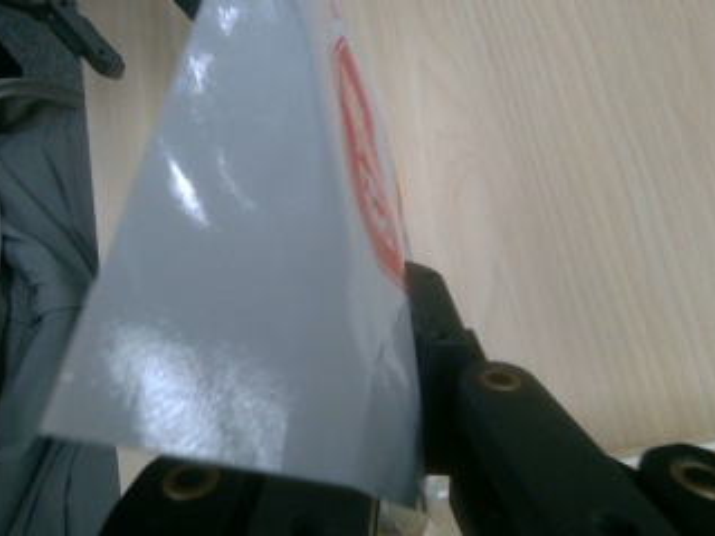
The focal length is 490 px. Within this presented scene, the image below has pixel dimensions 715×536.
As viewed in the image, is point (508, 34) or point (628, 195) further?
point (508, 34)

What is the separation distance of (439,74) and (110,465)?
37.1 cm

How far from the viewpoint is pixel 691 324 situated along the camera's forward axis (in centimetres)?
31.7

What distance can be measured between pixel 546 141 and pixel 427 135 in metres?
0.083

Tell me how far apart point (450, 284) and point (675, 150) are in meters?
0.187

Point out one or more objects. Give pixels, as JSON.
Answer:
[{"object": "pouch", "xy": [246, 280]}]

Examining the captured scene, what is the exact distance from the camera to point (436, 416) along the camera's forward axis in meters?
0.079

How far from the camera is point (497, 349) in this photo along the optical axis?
312mm

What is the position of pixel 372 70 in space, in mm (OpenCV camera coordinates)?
(10, -144, 352)

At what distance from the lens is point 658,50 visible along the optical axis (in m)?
0.356

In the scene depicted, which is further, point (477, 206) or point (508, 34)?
point (508, 34)

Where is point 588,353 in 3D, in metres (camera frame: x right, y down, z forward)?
(0.148, 0.055, 0.313)

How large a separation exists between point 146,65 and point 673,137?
1.249ft

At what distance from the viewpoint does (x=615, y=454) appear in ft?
0.968

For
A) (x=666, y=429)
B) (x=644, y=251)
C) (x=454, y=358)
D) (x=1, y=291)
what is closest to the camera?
(x=454, y=358)

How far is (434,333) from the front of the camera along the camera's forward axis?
84mm

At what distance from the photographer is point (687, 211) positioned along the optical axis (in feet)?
1.088

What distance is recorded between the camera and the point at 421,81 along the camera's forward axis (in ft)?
1.149
